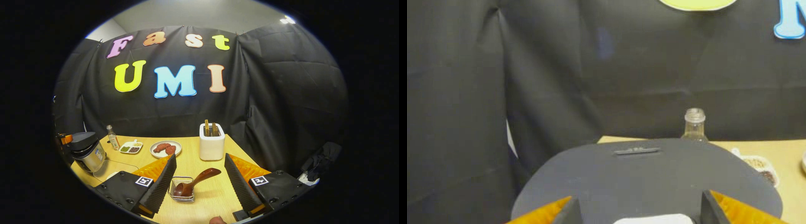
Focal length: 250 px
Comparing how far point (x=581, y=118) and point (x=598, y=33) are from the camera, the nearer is point (x=598, y=33).
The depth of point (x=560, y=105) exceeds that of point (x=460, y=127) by 0.154 m.
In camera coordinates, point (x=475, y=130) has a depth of 0.765 m.
